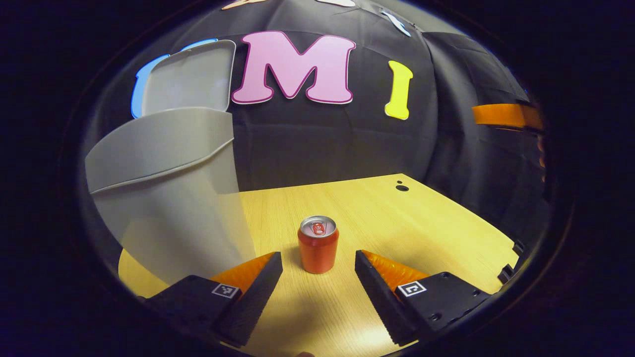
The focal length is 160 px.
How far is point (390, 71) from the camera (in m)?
0.393
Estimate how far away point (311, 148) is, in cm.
51.7
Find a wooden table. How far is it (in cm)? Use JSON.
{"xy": [426, 223], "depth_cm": 37.7}
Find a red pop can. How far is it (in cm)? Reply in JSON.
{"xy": [318, 244], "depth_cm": 22.0}
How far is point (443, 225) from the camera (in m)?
0.357
